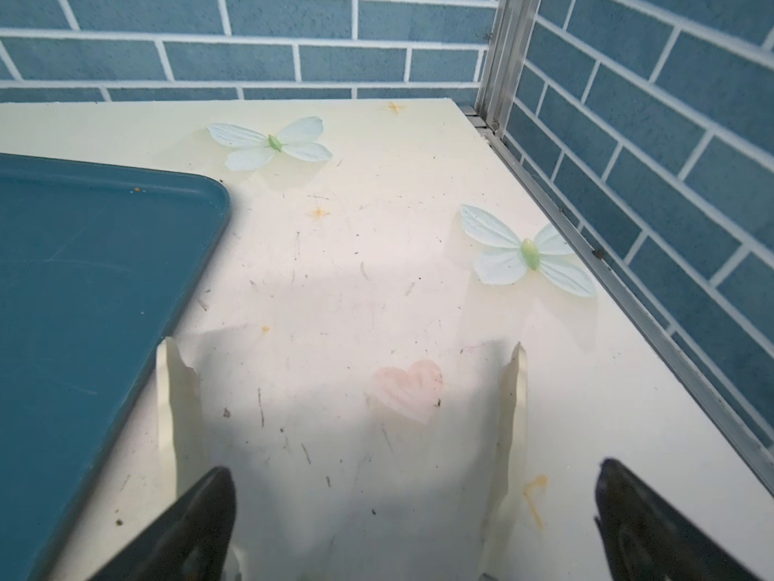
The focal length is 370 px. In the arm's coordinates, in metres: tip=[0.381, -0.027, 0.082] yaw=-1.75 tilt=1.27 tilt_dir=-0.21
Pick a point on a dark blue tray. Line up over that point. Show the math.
Dark blue tray: pixel (44, 260)
Spot straight below the gripper: (388, 550)
Offset right in the picture ≈ -0.200 m
Offset up in the picture ≈ 0.124 m
Picture right, in the arm's axes = (cos(yaw), sin(yaw)) = (cos(-1.75), sin(-1.75)) = (-0.178, -0.984)
Picture up, in the arm's axes = (-sin(yaw), cos(yaw)) = (0.984, -0.178)
Move = offset right × picture right + offset up × picture up = -0.200 × (-0.178, -0.984) + 0.124 × (0.984, -0.178) = (0.158, 0.175) m
New position = tip + move = (0.381, -0.027) + (0.158, 0.175) = (0.539, 0.148) m
Length of the move = √(0.158² + 0.175²) = 0.236 m
Lined up before moving (within 0.02 m)? 0.236 ≥ 0.02, so no
